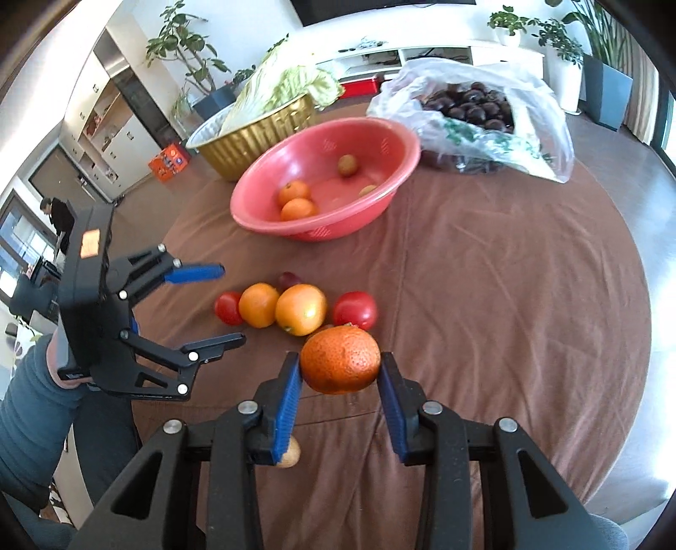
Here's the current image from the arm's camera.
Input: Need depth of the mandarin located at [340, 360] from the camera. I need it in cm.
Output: 10.6
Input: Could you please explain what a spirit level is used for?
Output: A spirit level is used to check whether a surface is perfectly horizontal or vertical.
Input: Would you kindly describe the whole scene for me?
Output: A gripper holds a fruit above a round table covered with a brown cloth, where more fruit, a red bowl, a gold-coloured basket and a plastic bag are set out. Another black gripper is held up on the left. Behind the table is a bright room with potted plants, a screen and white furniture.
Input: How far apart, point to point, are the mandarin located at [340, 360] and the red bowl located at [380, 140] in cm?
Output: 25.0
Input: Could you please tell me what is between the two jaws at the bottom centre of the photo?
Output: An orange citrus fruit
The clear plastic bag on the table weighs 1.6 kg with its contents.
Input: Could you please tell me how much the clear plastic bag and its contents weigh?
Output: The clear plastic bag and its contents weigh 1.6 kg.
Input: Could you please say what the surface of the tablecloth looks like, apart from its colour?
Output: Plain, with creases and wrinkles
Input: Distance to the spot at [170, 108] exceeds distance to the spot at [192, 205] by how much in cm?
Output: 138.2
